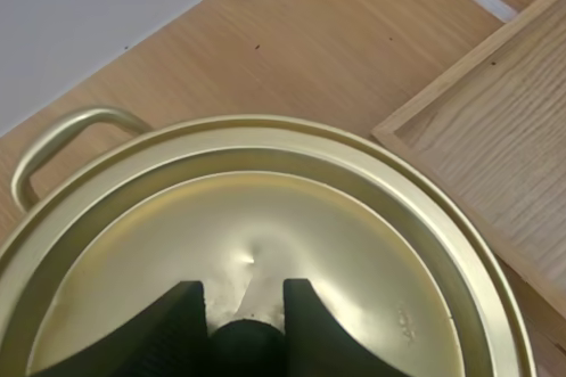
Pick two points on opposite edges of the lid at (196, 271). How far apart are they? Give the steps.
Physical span ≈ 17.1 cm
Endpoints: (3, 247), (518, 312)
Span in pixels = √((518 − 3)² + (312 − 247)²) = 519 px
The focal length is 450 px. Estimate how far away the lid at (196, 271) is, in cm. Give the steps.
Depth = focal length × physical span / span in pixels = 450 × 17.1 / 519 = 14.8 cm
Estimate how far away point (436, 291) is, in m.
0.144
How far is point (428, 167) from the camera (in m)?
0.222
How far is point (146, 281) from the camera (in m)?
0.146
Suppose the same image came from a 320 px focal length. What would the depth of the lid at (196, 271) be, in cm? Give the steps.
Depth = focal length × physical span / span in pixels = 320 × 17.1 / 519 = 10.5 cm
